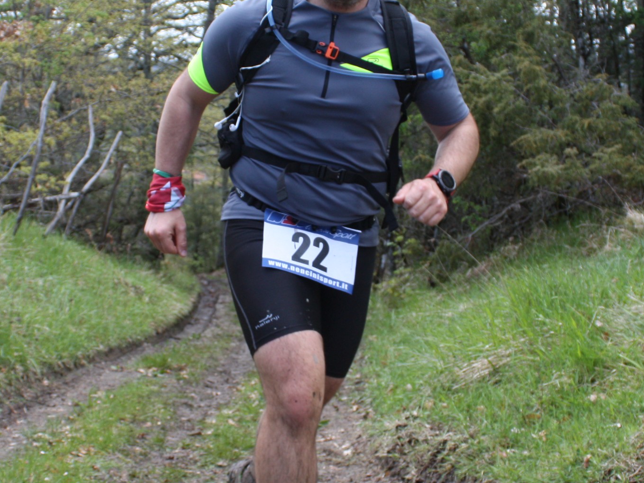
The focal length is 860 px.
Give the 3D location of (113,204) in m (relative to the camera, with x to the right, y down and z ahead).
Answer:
(-5.19, -0.93, 21.07)

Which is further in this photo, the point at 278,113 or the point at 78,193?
the point at 78,193

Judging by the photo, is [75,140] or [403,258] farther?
[75,140]

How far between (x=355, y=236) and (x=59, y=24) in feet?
53.7

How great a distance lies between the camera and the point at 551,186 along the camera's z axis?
8949 mm

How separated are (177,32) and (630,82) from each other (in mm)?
12542

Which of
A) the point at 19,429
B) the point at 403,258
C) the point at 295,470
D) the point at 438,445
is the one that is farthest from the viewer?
the point at 403,258

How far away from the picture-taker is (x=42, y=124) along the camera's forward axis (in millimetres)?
11716

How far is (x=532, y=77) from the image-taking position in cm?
935

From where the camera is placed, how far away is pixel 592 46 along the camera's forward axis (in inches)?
534

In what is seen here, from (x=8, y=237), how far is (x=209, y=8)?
13958 mm

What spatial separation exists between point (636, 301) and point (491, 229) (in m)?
5.09

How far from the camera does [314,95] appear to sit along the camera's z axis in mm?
3089

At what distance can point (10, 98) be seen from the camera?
16.5 metres

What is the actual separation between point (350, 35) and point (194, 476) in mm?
3139

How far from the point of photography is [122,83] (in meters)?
19.4

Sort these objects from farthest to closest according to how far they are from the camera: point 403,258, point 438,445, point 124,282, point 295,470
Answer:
1. point 124,282
2. point 403,258
3. point 438,445
4. point 295,470

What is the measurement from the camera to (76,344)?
9.14m

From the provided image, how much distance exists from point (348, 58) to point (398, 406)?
12.0 ft

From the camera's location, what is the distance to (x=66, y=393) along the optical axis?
778cm

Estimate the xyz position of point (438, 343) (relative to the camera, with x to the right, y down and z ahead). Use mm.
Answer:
(881, 777, 6723)

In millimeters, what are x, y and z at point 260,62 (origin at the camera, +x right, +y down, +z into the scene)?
(-229, -661, 3155)
